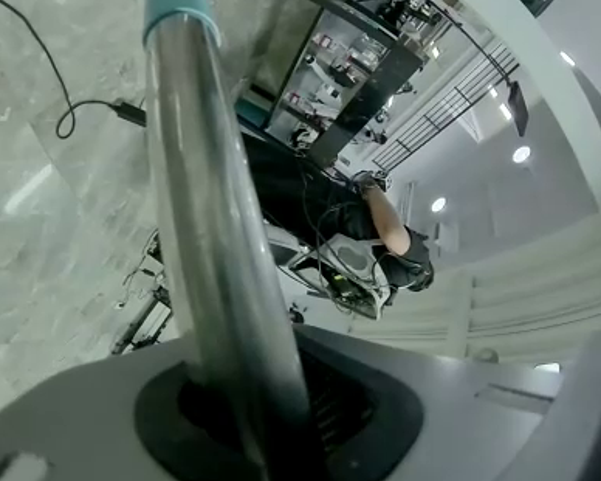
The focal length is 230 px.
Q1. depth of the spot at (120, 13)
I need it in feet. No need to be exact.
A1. 1

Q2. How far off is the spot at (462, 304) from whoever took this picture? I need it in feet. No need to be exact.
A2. 8

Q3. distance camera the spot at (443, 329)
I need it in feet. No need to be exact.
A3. 8

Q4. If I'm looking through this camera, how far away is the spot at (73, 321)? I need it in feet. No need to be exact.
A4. 4

